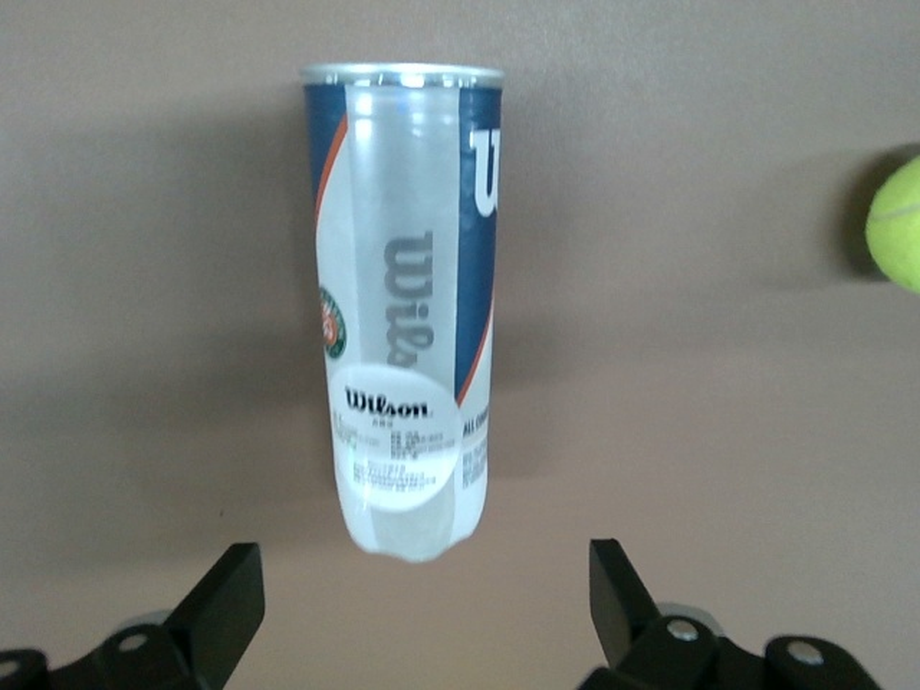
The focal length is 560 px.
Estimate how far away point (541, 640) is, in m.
0.385
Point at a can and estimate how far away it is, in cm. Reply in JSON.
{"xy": [404, 132], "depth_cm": 18.0}
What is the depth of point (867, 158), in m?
0.259
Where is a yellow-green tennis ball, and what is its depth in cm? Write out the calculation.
Position in the image: (893, 226)
Edges: (893, 174), (893, 281)
Apparent span = 281 - 174 = 107 px
Actual span ≈ 4.7 cm
Distance from the camera = focal length × actual span / apparent span = 560 × 4.7 / 107 = 24.6 cm
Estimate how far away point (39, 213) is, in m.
0.258
